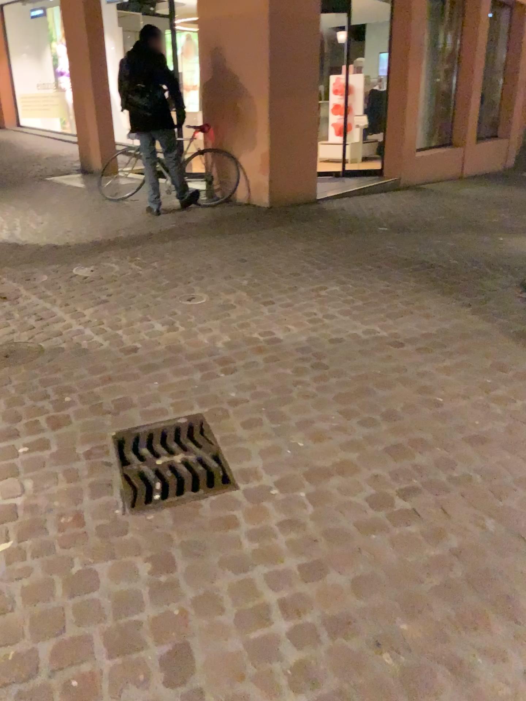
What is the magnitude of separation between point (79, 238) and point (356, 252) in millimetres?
2340

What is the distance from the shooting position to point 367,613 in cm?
153

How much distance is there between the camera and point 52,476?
81.8 inches

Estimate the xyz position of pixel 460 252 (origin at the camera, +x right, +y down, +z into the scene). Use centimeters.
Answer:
(157, -72, 461)

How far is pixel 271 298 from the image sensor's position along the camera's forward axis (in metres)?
3.70

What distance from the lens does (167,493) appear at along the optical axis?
2.01 metres

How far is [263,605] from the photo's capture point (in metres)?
1.56

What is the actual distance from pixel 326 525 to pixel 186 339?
61.3 inches

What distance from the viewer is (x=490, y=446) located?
2225mm

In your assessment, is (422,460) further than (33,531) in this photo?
Yes

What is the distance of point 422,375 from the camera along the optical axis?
9.00 feet

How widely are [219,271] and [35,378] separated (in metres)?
1.80

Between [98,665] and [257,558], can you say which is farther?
[257,558]

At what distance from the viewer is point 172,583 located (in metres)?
1.64

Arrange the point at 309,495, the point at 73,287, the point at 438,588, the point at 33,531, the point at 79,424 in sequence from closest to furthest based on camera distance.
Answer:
the point at 438,588 → the point at 33,531 → the point at 309,495 → the point at 79,424 → the point at 73,287

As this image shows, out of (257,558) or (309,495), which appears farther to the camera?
(309,495)

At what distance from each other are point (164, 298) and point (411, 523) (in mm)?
2316

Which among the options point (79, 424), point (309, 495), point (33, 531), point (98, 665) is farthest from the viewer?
point (79, 424)

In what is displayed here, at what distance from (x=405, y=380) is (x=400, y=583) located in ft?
3.99

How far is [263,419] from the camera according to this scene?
7.97 ft

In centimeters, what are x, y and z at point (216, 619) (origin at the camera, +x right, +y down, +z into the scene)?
(-12, 72, 153)

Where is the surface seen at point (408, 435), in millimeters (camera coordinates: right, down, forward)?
(579, 367, 2303)

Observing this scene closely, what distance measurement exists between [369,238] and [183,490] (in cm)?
348
